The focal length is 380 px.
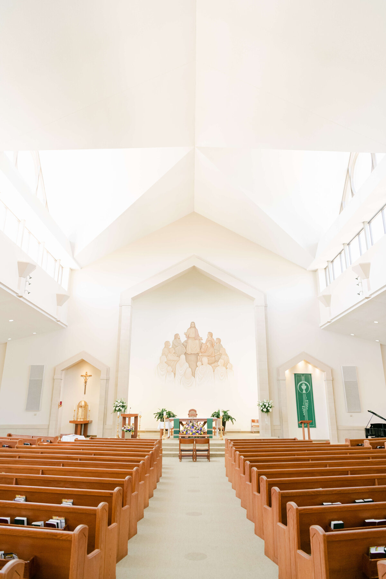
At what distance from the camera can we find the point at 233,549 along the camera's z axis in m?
3.56

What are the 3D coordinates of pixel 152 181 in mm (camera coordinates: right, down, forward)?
(-1153, -3082, 10812)

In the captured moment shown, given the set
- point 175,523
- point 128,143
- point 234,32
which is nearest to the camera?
point 175,523

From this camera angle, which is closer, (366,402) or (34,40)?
(34,40)

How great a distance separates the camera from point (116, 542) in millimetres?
2887

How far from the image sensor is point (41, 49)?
16.8ft

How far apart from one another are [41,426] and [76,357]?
2.34 metres

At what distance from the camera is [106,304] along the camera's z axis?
1335 centimetres

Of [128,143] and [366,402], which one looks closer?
[128,143]

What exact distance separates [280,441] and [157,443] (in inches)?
110

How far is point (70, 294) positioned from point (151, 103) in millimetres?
8210

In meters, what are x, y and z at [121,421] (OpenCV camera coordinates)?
(-2.31, 4.25, 12.19)

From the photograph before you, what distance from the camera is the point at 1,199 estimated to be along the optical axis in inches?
341

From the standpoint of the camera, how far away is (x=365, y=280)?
29.1 feet

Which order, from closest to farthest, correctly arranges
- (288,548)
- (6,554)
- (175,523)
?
1. (6,554)
2. (288,548)
3. (175,523)

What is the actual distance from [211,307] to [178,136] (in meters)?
9.26

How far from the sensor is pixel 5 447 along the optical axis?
6973mm

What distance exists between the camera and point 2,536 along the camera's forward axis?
2.12 metres

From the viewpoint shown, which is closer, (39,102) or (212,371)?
(39,102)

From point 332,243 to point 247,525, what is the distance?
338 inches

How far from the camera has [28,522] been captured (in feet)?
8.45

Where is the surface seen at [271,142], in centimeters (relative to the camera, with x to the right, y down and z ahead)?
(149, -280, 719)

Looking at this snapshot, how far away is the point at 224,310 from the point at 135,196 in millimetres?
7186
